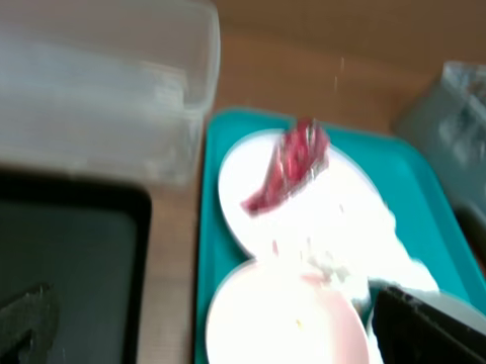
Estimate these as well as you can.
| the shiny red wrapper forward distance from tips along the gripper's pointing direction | 0.260 meters |
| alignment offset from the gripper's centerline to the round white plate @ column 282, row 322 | right by 0.053 meters / down by 0.146 meters |
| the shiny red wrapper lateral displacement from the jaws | right by 0.088 meters |
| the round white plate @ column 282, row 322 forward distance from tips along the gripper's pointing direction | 0.118 meters |
